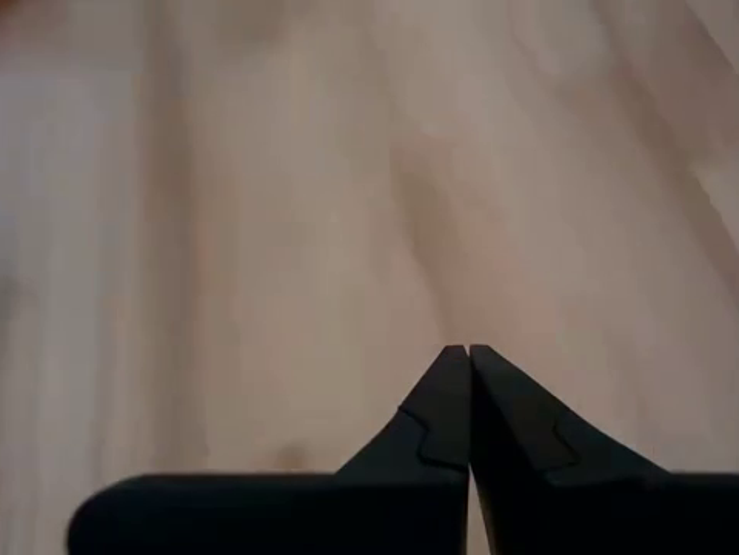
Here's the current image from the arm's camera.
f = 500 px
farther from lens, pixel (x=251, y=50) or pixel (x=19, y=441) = pixel (x=251, y=50)
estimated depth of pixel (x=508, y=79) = 27.3cm
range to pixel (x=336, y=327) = 23.3cm
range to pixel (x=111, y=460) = 22.9cm
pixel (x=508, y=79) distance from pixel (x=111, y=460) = 27.4cm
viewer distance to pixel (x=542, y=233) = 23.1cm
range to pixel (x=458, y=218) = 24.3cm
